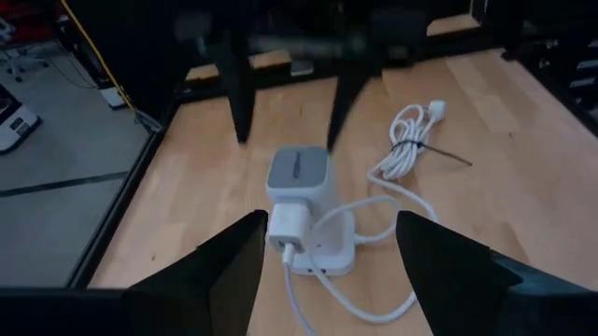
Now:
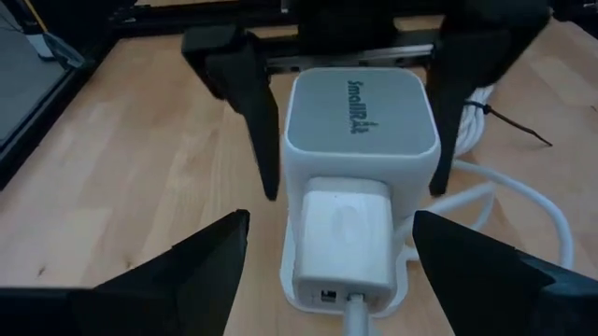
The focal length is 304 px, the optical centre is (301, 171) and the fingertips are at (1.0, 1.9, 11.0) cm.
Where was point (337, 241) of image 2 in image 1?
[283, 224]
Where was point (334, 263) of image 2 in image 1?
[281, 230]
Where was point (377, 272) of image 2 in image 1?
[296, 232]
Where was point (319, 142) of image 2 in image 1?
[278, 185]
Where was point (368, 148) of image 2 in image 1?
[298, 185]
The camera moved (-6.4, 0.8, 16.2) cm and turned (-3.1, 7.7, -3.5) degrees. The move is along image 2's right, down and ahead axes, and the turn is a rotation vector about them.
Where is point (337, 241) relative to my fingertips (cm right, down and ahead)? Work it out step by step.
Same point in image 1: (283, 224)
Lens distortion: small
Corrected for the turn = (283, 224) rotated by (3.1, -7.7, 3.5) degrees = (239, 206)
Disparity in x = 239 - 337 = -98 px
Pixels from centre = 239 - 301 = -62 px
Depth = (focal length * move right - pixels from centre * move ahead) / disparity = (304 * (-6.4) - (-62) * 16.2) / (-98) = (-1945.6 - (-1004.4)) / (-98) = -941.2 / (-98) = 9.6 cm
Right of the camera = (x - centre x) * depth / focal length = (337 - 301) * 9.6 / 304 = 1.1 cm
Down from the camera = (y - centre y) * depth / focal length = (241 - 171) * 9.6 / 304 = 2.2 cm
Offset = (right, down, depth) - fingertips = (1.1, 2.2, 9.6) - (1.0, 1.9, 11.0) = (0.1, 0.3, -1.4) cm
Would closing now pinch that exact spot? yes
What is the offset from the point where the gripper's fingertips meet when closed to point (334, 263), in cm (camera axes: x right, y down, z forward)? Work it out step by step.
Same point in image 1: (281, 230)
Lens distortion: small
Corrected for the turn = (281, 230) rotated by (3.1, -7.7, 3.5) degrees = (237, 211)
Disparity in x = 237 - 334 = -97 px
Pixels from centre = 237 - 301 = -64 px
Depth = (focal length * move right - pixels from centre * move ahead) / disparity = (304 * (-6.4) - (-64) * 16.2) / (-97) = (-1945.6 - (-1036.8)) / (-97) = -908.8 / (-97) = 9.4 cm
Right of the camera = (x - centre x) * depth / focal length = (334 - 301) * 9.4 / 304 = 1.0 cm
Down from the camera = (y - centre y) * depth / focal length = (263 - 171) * 9.4 / 304 = 2.8 cm
Offset = (right, down, depth) - fingertips = (1.0, 2.8, 9.4) - (1.0, 1.9, 11.0) = (0.0, 0.9, -1.6) cm
Would closing now pinch that exact spot? yes
